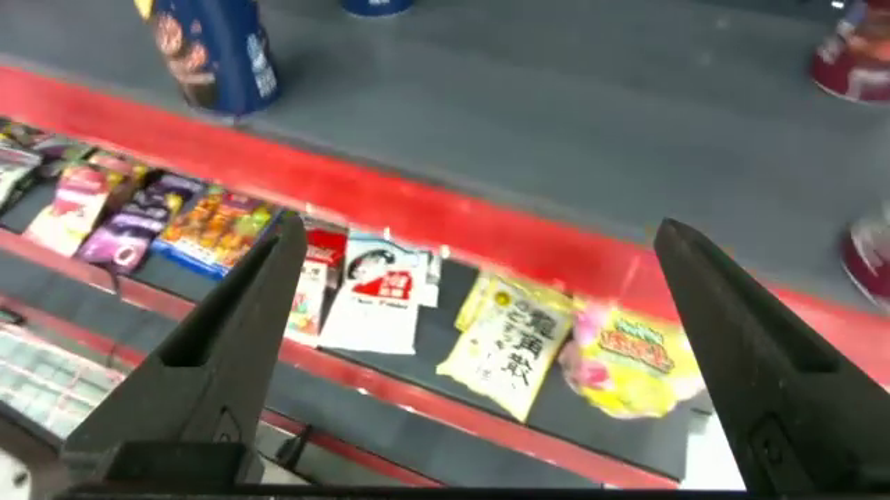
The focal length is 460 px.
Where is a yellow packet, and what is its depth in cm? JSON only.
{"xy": [515, 318], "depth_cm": 67.6}
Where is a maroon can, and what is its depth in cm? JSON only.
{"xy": [851, 61], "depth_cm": 31.7}
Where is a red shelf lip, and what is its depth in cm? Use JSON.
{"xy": [88, 339], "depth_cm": 115.8}
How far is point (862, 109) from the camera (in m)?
0.326
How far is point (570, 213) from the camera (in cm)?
26.3
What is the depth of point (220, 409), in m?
0.078
